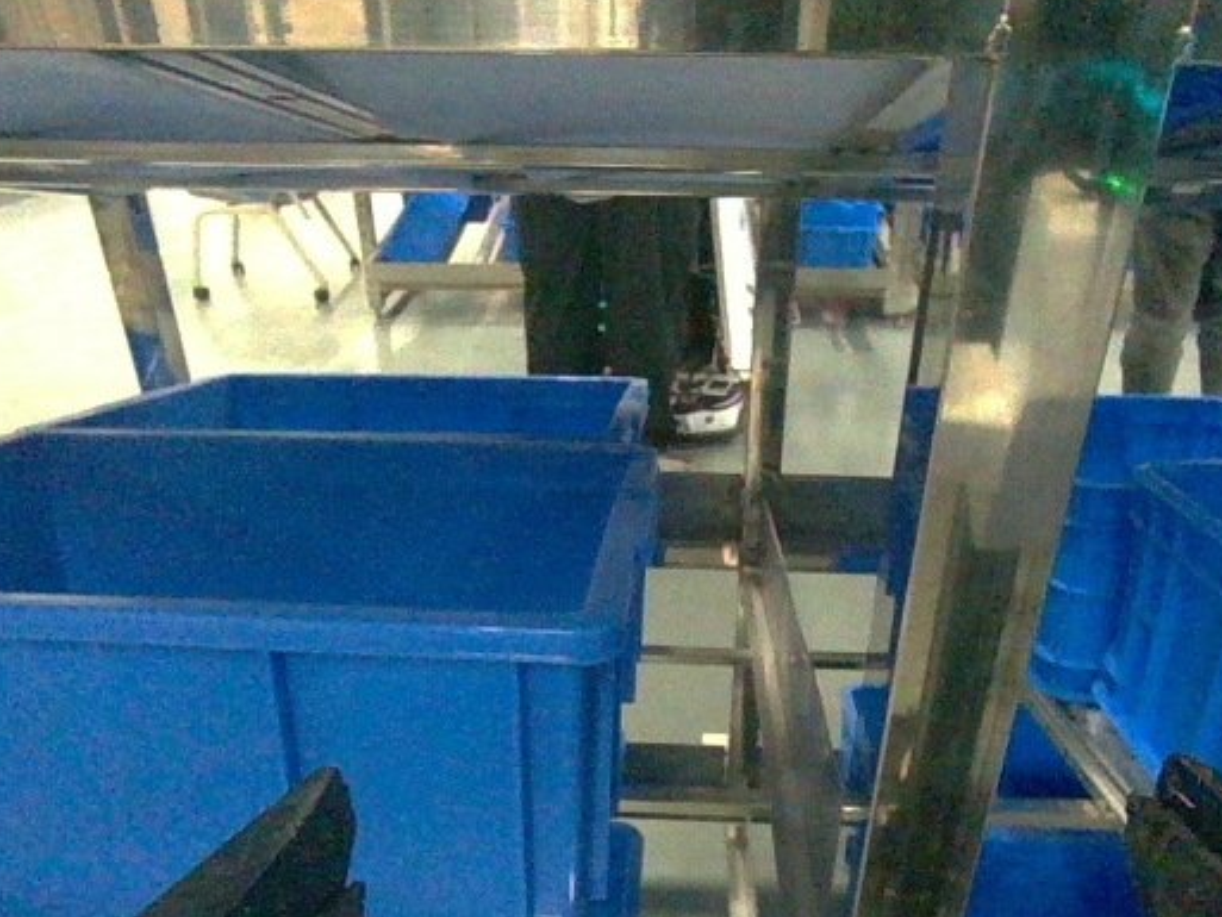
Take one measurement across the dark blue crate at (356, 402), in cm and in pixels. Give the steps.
Physical size ≈ 49.0 cm
Endpoints: (142, 397), (647, 410)
Size in pixels = √((647 − 142)² + (410 − 397)²) = 505 px
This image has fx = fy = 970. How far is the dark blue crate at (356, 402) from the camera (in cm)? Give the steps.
Distance from the camera = focal length × physical size / size in pixels = 970 × 49.0 / 505 = 94.1 cm
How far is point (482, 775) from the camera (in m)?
0.41
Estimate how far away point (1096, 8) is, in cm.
19.0
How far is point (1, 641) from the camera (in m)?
0.39
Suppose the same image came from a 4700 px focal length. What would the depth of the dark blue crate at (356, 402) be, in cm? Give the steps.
Distance from the camera = focal length × physical size / size in pixels = 4700 × 49.0 / 505 = 456.0 cm
